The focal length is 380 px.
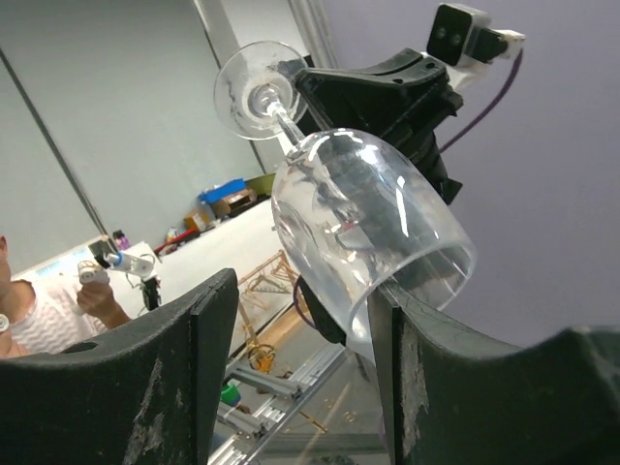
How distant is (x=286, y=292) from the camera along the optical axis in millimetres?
2753

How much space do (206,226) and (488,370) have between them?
9.582 feet

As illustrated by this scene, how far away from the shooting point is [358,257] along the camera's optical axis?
0.138 m

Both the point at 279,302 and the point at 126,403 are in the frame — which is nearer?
the point at 126,403

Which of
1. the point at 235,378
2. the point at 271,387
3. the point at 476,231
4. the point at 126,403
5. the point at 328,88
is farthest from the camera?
the point at 235,378

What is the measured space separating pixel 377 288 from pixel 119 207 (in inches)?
110.09

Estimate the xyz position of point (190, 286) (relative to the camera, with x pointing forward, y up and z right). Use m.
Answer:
(2.485, -0.369, -0.829)

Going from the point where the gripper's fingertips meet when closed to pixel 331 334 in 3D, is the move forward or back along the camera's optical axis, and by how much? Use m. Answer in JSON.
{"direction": "forward", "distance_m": 0.472}

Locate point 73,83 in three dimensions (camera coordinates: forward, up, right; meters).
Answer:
(2.448, 0.949, -1.587)

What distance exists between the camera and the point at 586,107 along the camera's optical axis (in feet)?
1.687

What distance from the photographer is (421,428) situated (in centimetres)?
7.5

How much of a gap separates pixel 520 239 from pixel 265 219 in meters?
2.372

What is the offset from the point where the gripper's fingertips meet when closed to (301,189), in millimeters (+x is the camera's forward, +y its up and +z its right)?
(14, 34, -4)

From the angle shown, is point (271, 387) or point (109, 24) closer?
point (271, 387)

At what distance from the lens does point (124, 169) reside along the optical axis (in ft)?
8.514

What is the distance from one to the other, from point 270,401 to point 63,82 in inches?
99.78

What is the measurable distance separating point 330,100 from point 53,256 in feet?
8.707

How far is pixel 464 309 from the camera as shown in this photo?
802mm

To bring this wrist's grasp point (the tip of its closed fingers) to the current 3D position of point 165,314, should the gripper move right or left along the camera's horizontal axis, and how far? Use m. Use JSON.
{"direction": "left", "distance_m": 0.036}

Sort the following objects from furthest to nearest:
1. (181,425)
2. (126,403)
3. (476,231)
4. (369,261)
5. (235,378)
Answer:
(235,378) > (476,231) > (369,261) > (181,425) > (126,403)

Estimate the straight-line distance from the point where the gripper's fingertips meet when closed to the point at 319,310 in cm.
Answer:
47.0

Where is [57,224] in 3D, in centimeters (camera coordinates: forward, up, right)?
(235.9, 3.4, -162.5)

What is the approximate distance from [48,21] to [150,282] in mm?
2346

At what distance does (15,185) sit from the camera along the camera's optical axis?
2.250 m

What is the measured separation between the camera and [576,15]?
47.8cm

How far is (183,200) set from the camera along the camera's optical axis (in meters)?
2.825

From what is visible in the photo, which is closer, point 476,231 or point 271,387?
point 476,231
